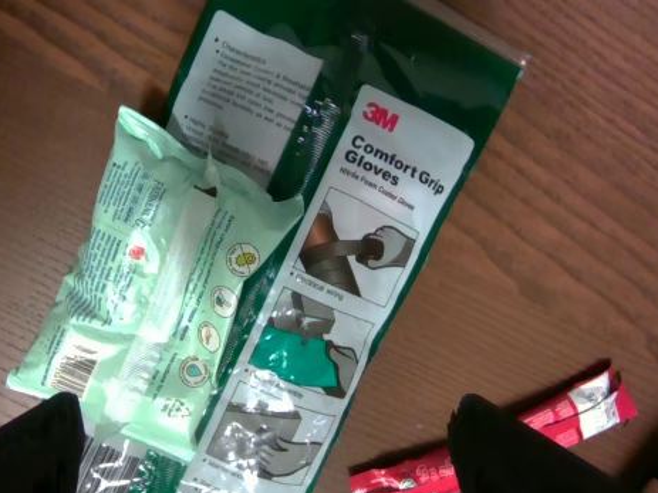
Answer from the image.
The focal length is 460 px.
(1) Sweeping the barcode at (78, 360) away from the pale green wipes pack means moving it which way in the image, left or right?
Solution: left
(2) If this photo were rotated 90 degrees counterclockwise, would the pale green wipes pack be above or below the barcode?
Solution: above
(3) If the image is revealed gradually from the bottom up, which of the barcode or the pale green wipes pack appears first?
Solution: the barcode
